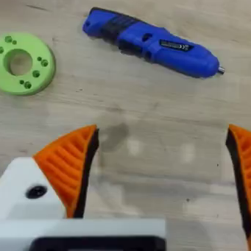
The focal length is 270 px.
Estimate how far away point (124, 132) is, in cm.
40.1
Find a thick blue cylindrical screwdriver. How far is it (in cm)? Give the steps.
Location: (152, 43)
Edge pixels: (85, 19), (223, 69)
Size in pixels = sqrt((223 - 85)^2 + (69 - 19)^2) = 147 px
True size ≈ 22.0 cm
Distance = focal length * true size / size in pixels = 270 * 22.0 / 147 = 40.4 cm
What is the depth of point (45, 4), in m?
0.397
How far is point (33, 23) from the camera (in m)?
0.392
